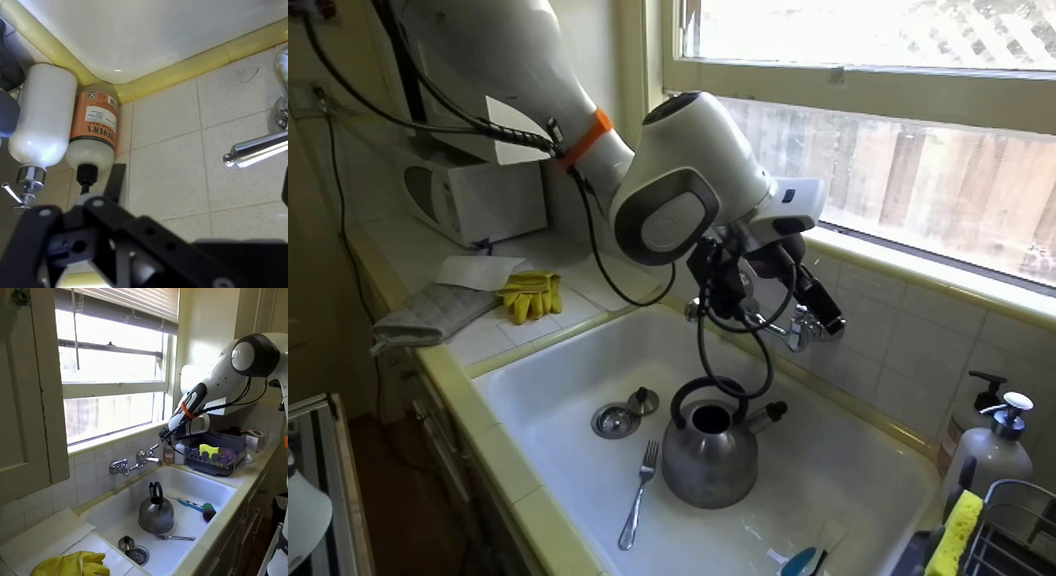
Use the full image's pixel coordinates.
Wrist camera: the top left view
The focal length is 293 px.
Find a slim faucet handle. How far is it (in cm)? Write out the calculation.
Position in the image: (267, 147)
Opposite edges: (261, 137), (268, 157)
Span in pixels = √((268 - 261)² + (157 - 137)²) = 21 px
True span ≈ 1.7 cm
Distance = focal length · true span / span in pixels = 293 · 1.7 / 21 = 23.7 cm
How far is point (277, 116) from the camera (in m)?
0.30
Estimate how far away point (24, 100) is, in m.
0.36
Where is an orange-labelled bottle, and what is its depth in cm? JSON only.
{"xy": [97, 120], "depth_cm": 40.6}
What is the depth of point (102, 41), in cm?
43.2
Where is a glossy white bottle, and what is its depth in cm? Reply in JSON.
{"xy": [48, 112], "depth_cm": 36.6}
